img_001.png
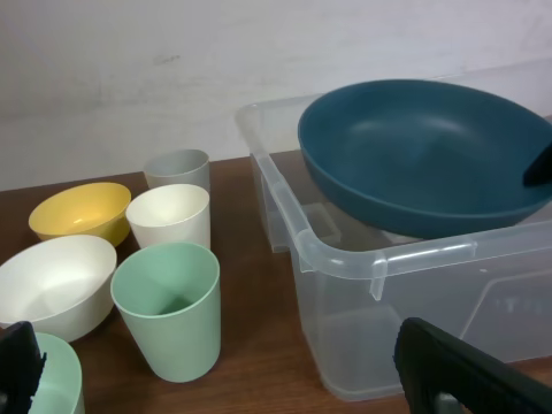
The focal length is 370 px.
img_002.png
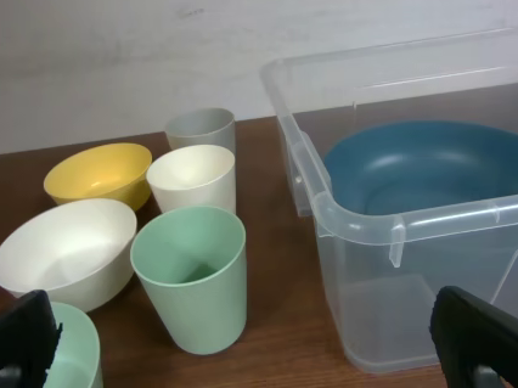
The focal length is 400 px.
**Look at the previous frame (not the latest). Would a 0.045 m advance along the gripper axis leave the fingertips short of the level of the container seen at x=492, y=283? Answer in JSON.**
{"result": true}

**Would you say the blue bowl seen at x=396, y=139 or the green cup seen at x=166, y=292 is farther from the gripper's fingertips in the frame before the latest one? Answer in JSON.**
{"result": "blue bowl"}

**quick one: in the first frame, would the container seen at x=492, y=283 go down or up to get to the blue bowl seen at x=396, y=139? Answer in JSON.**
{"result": "up"}

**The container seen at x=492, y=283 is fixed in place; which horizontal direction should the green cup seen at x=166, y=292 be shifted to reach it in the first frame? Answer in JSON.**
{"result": "right"}

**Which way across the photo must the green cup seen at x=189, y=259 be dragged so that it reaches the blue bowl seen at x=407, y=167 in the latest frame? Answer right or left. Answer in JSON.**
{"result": "right"}

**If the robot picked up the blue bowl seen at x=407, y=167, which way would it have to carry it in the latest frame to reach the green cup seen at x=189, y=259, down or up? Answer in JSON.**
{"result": "down"}

